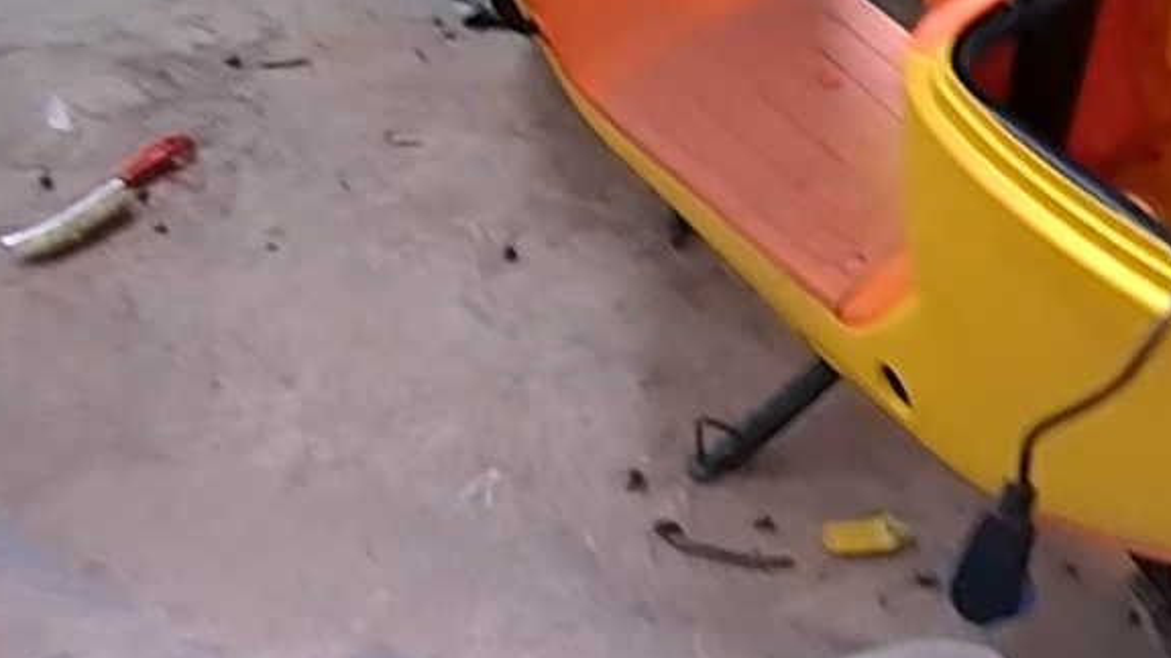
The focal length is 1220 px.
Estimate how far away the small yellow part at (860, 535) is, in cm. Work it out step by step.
Edge pixels: (819, 538), (910, 533)
Physical size ≈ 7.7 cm
Apparent size = √((910 - 819)² + (538 - 533)²) = 91 px
Distance from the camera = focal length × physical size / apparent size = 1220 × 7.7 / 91 = 103.2 cm
